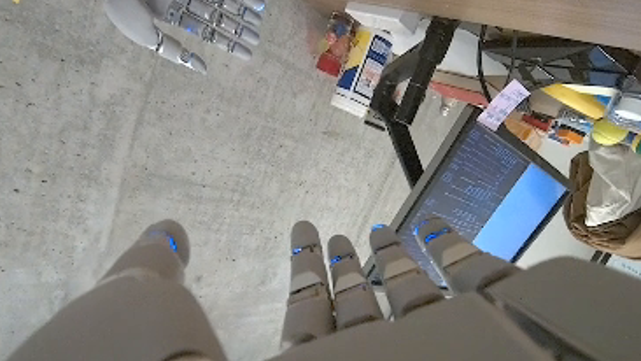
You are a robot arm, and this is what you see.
Say how much deeper the point at 379,34 sits than the point at 580,86. No need to be exact. -> 0.30 m
How far back from the lens is the point at 233,100? No need to be exact. -> 1.13 m
Quick one: depth of the point at 601,198? No need to be exact. -> 1.17 m
So which is further, the point at 415,193 or the point at 356,25? -> the point at 356,25
More than 2 m between the camera and the point at 91,274? True or false? -> false
